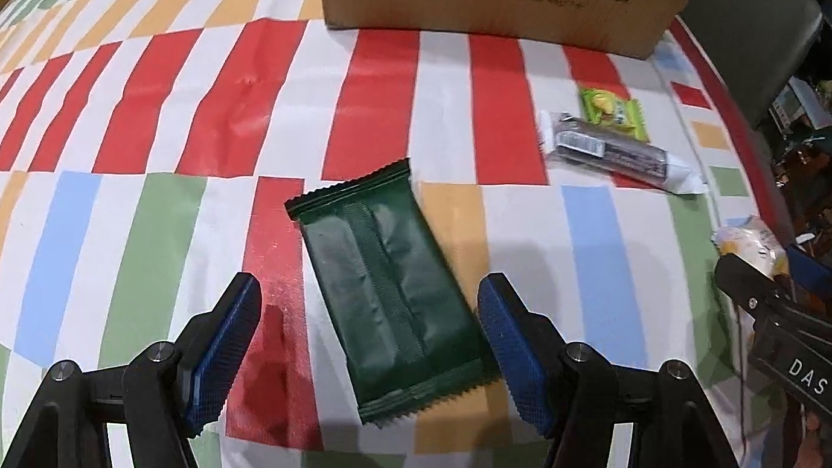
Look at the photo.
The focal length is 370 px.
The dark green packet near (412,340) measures 1.8 in across.
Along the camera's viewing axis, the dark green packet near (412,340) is 4.7 in out.
